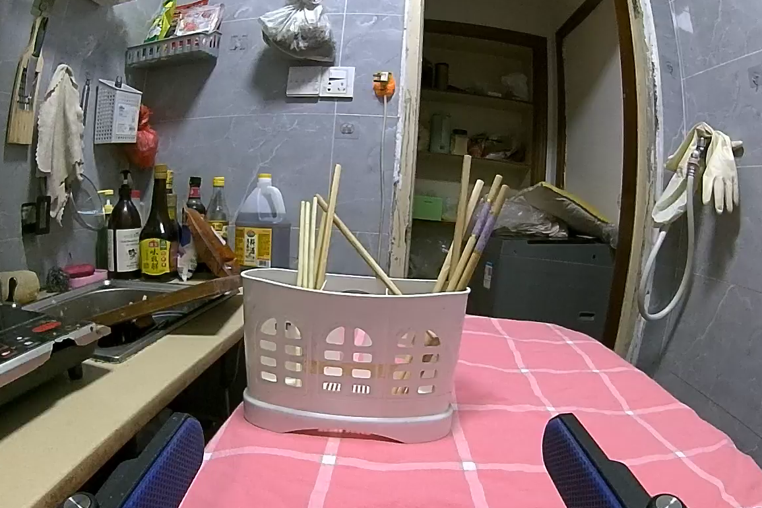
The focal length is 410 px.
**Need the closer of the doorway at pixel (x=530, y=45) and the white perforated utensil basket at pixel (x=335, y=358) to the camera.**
the white perforated utensil basket

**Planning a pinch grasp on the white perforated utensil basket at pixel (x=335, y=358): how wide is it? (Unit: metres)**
around 0.174 metres

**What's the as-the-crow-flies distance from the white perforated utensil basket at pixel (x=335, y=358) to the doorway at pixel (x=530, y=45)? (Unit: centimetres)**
around 241.1 centimetres

